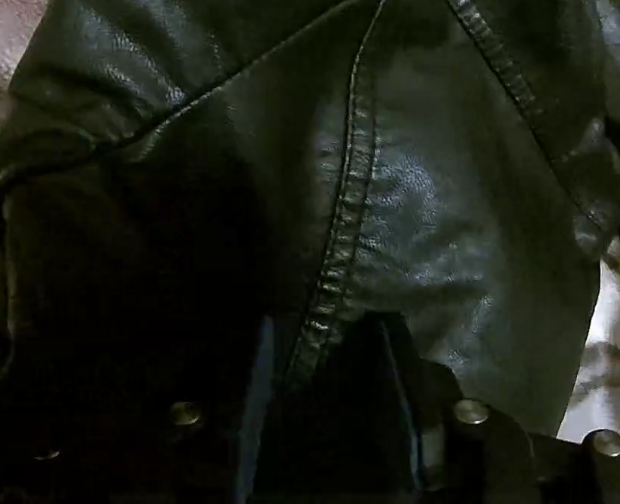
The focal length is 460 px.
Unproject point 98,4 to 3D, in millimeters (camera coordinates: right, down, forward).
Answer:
(-48, -55, 88)

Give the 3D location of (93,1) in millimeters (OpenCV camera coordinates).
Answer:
(-50, -56, 87)

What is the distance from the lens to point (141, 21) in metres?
0.091

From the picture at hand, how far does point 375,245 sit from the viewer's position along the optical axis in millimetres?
116

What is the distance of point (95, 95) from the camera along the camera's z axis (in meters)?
0.091

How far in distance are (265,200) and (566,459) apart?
0.084 m

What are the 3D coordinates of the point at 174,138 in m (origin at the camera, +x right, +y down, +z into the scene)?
(-0.030, -0.024, 0.098)

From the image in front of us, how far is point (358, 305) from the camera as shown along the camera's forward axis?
11.5 cm

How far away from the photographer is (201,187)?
3.98 inches

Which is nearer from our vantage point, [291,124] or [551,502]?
[551,502]

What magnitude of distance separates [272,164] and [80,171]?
0.142 feet

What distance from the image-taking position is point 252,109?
103 mm

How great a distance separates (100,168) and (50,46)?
32 mm

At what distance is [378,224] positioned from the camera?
0.116m

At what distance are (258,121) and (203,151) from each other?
14mm

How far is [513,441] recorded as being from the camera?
2.67 inches

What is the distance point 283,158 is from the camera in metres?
0.106

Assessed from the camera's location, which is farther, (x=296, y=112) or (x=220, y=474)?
(x=296, y=112)

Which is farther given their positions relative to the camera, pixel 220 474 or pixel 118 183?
pixel 118 183
